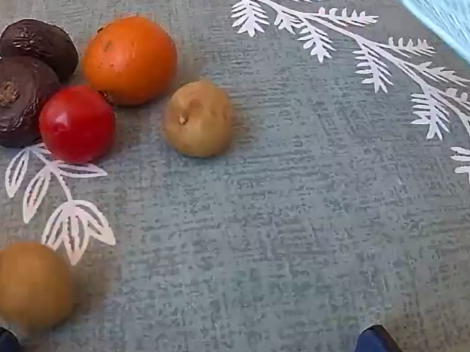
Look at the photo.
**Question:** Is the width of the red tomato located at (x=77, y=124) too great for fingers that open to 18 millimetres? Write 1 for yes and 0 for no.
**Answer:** 1

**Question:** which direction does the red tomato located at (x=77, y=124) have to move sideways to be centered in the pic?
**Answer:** right

